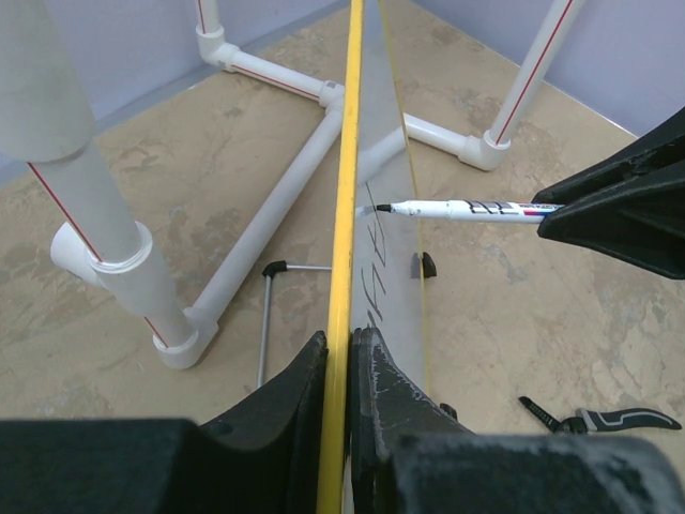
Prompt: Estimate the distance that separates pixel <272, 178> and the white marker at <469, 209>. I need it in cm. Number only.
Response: 34.2

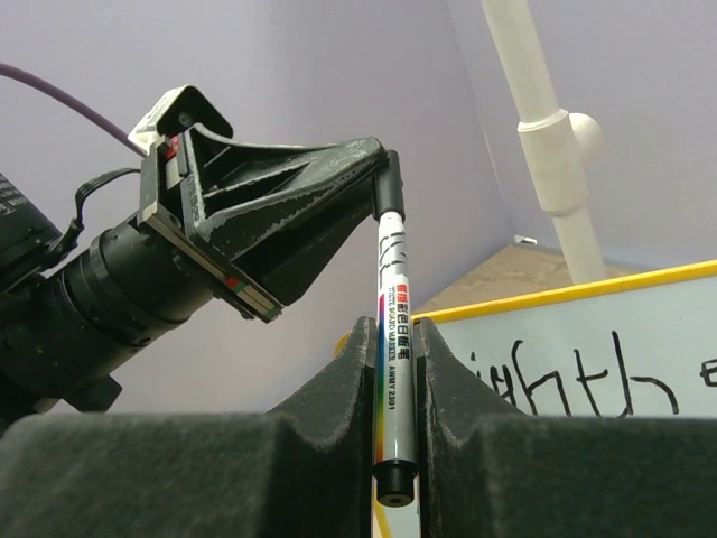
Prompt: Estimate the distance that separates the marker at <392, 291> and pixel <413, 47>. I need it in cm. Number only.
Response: 73.1

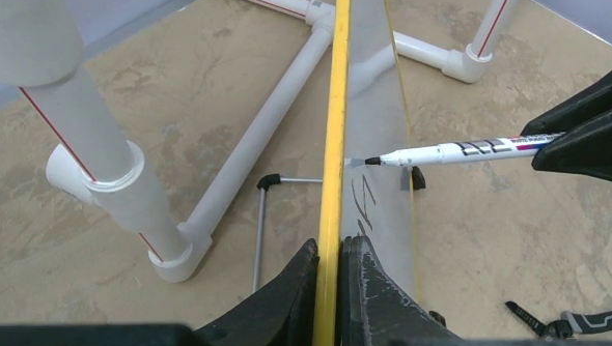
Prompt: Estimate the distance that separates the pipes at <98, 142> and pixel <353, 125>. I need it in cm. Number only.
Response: 12.2

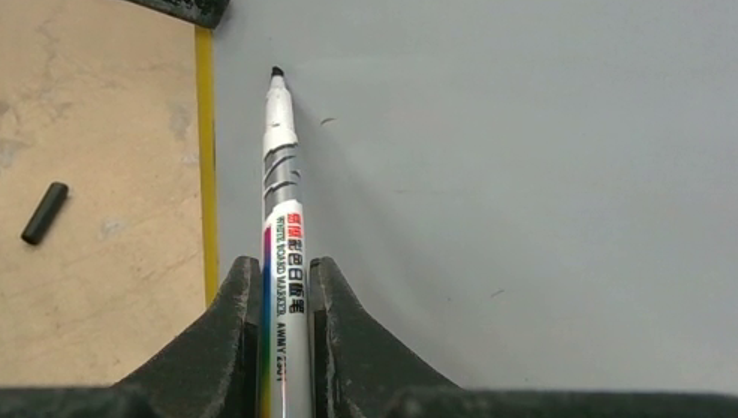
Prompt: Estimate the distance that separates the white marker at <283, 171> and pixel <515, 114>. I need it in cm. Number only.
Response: 6.9

